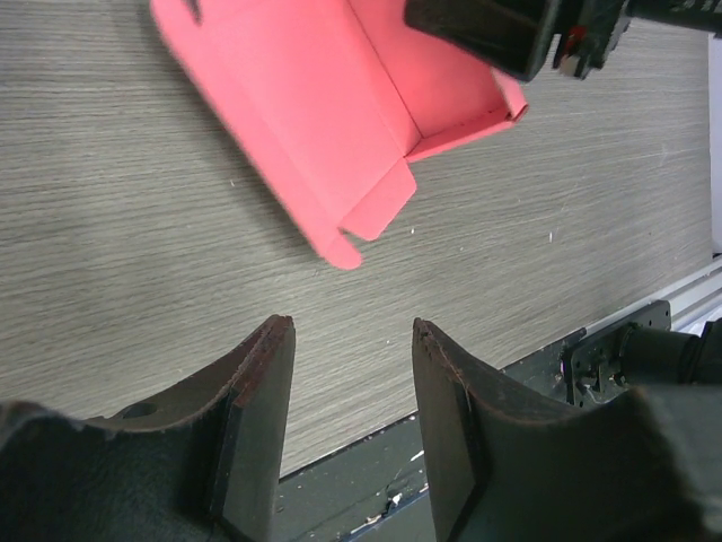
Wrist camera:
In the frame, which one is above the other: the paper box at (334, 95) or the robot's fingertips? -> the paper box at (334, 95)
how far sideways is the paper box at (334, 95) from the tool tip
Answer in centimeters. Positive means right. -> -1.1
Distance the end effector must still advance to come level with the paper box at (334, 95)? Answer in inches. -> 6.5
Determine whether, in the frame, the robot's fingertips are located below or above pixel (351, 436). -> above
